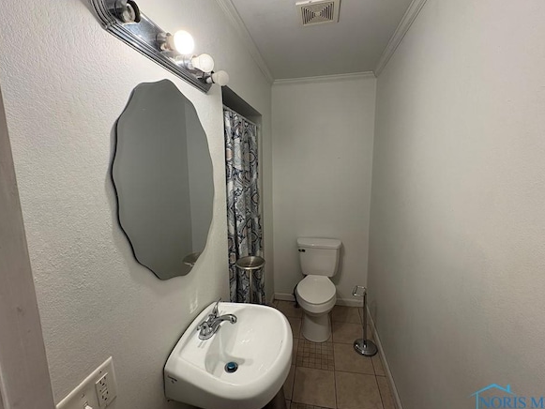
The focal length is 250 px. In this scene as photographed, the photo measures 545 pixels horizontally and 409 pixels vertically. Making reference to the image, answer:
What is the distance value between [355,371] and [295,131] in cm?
213

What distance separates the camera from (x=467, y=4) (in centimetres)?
87

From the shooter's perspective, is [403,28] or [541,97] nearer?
[541,97]

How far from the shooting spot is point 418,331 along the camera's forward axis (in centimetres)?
124

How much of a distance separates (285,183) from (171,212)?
1.74m

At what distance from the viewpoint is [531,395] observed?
1.99 feet

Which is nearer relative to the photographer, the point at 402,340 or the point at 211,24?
the point at 211,24

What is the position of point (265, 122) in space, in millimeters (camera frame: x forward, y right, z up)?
(2340, -60, 775)

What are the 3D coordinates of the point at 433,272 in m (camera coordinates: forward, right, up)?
(1.09, 0.72, -0.30)

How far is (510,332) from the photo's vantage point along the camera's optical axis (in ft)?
2.19

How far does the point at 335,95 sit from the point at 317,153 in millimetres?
573

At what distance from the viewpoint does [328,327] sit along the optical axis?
2.19 metres

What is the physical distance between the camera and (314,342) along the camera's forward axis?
2.15m

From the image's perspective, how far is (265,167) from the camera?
7.96ft

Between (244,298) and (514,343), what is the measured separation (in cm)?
144

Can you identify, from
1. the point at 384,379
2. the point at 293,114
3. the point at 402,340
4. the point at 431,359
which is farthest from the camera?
the point at 293,114

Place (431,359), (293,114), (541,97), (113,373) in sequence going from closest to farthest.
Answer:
(541,97), (113,373), (431,359), (293,114)

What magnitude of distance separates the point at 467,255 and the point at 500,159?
1.13 ft

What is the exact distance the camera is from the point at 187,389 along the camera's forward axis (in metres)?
0.92

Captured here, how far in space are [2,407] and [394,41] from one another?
2247 mm

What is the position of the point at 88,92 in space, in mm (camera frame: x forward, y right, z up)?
(619, -455, 278)

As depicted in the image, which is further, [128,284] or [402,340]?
[402,340]

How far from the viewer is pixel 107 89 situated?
2.21 ft
